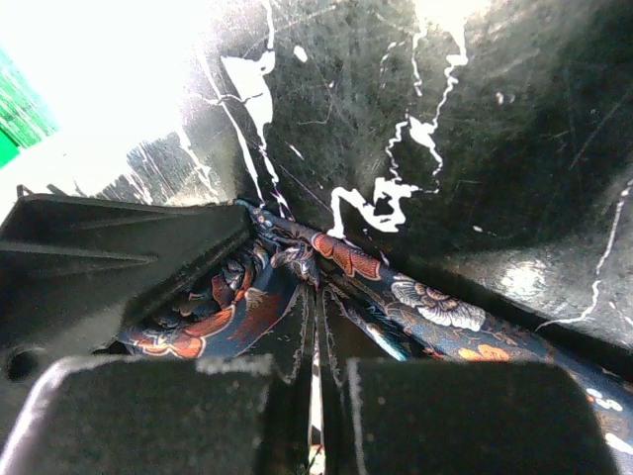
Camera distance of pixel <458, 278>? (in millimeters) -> 98 mm
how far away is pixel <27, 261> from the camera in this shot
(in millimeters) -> 127 mm
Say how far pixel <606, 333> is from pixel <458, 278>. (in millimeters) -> 32 mm
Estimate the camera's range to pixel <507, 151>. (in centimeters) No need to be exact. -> 6 cm
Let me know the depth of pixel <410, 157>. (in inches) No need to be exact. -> 3 in
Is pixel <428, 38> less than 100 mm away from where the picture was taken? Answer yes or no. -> Yes
